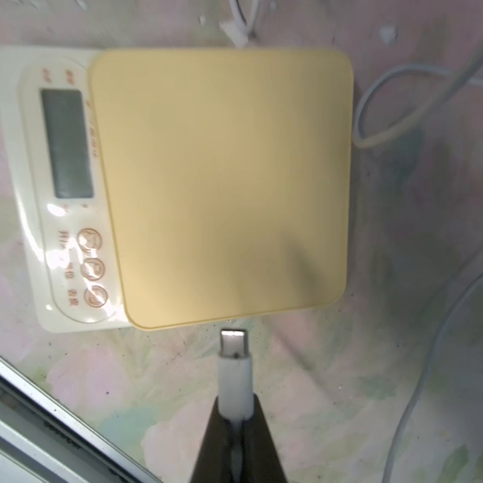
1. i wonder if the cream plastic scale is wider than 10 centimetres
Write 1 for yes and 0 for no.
1
